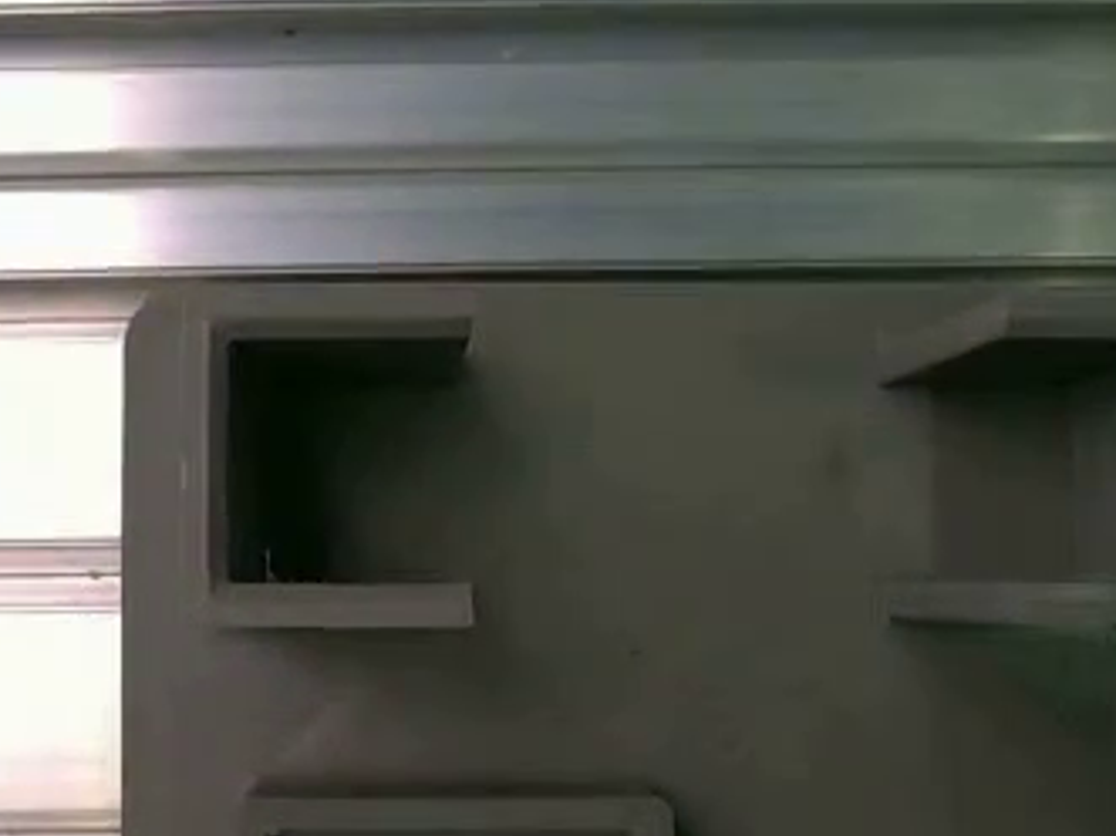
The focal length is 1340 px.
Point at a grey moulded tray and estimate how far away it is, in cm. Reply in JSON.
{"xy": [1107, 429], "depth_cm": 17.8}
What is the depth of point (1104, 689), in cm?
18.9
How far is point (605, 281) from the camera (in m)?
0.20
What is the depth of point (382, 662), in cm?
19.0
